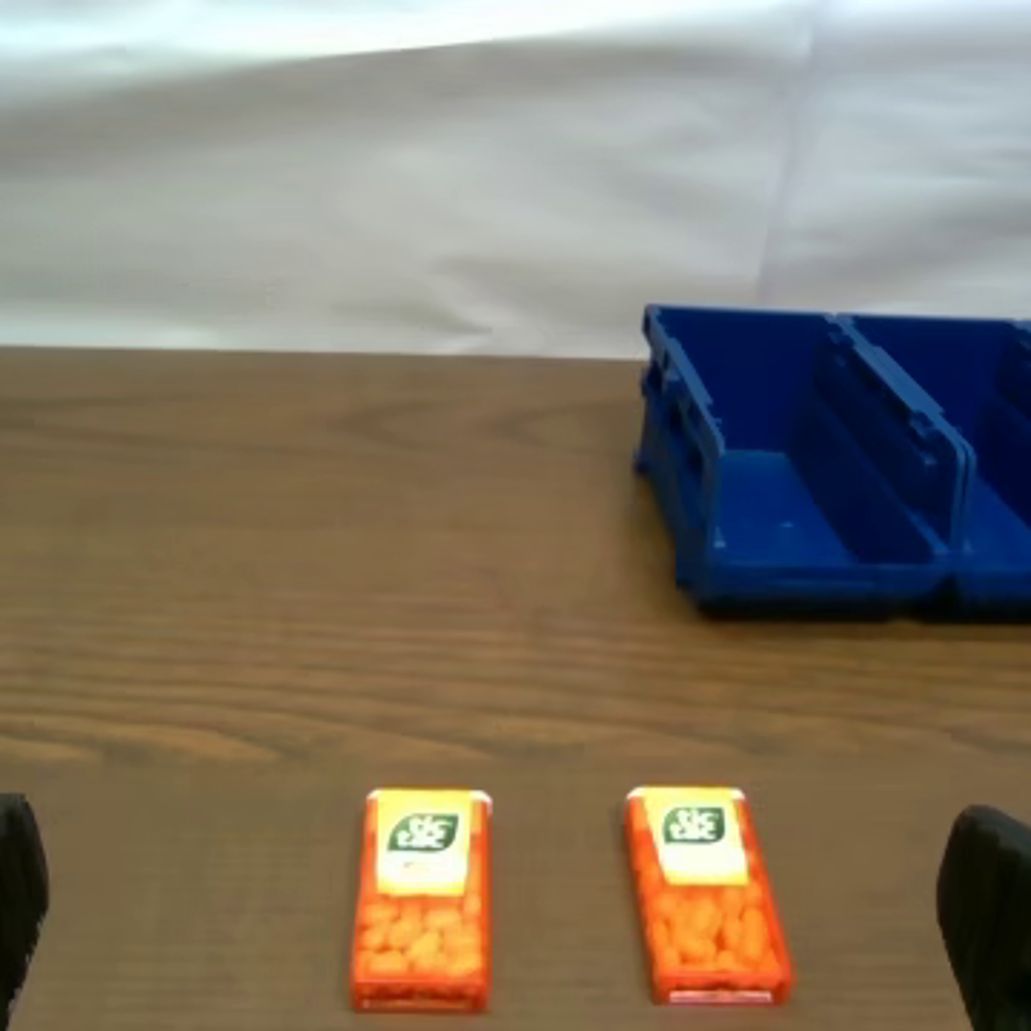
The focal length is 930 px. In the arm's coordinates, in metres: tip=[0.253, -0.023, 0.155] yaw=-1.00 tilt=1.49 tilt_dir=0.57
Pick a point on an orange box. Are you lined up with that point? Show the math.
Orange box: at (717, 957)
Going straight down, the gripper lands: below the image
Offset right in the image ≈ 0.067 m
Offset up in the image ≈ 0.090 m
Image right, in the arm's axes = (cos(yaw), sin(yaw)) = (cos(-1.00), sin(-1.00)) = (0.540, -0.841)
Image up, in the arm's axes = (-sin(yaw), cos(yaw)) = (0.841, 0.540)
Move = offset right × image right + offset up × image up = 0.067 × (0.540, -0.841) + 0.090 × (0.841, 0.540) = (0.112, -0.008) m
New position = tip + move = (0.253, -0.023) + (0.112, -0.008) = (0.365, -0.031) m
Distance to move = √(0.112² + (-0.008)²) = 0.112 m
Lined up (within 0.02 m)? 0.112 ≥ 0.02, so no
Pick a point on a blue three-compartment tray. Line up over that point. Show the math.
Blue three-compartment tray: at (897, 462)
Going straight down, the gripper lands: below the image
Offset right in the image ≈ 0.167 m
Offset up in the image ≈ 0.296 m
Image right, in the arm's axes = (cos(yaw), sin(yaw)) = (cos(-1.00), sin(-1.00)) = (0.540, -0.841)
Image up, in the arm's axes = (-sin(yaw), cos(yaw)) = (0.841, 0.540)
Move = offset right × image right + offset up × image up = 0.167 × (0.540, -0.841) + 0.296 × (0.841, 0.540) = (0.339, 0.019) m
New position = tip + move = (0.253, -0.023) + (0.339, 0.019) = (0.592, -0.004) m
Distance to move = √(0.339² + 0.019²) = 0.340 m
Lined up before moving (within 0.02 m)? 0.340 ≥ 0.02, so no
